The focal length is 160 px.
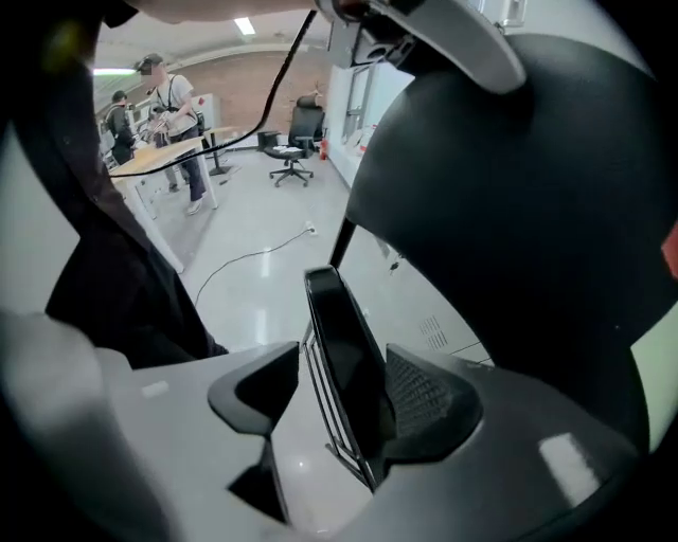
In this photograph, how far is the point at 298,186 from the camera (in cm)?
191.8

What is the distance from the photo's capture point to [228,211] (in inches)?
55.60

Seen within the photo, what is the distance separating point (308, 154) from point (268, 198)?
70.0 centimetres

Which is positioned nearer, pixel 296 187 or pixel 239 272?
pixel 239 272

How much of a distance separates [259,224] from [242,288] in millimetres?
678

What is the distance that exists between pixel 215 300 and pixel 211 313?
0.308 ft

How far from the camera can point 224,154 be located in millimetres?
2718

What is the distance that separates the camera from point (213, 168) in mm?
2090

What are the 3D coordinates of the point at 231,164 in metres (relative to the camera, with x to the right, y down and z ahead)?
(-2.067, -1.869, 2.285)

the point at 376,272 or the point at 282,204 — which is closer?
the point at 376,272

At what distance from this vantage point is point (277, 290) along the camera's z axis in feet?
3.174

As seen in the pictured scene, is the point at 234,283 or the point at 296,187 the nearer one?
the point at 234,283

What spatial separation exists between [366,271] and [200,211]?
1.863m

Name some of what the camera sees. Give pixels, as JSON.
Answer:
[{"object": "broad black chair panel", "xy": [530, 211]}]

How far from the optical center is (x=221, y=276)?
0.948 meters

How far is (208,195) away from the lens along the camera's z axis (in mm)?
1349

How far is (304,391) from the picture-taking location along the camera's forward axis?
0.634m

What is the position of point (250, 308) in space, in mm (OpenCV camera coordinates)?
(-556, 253, 857)
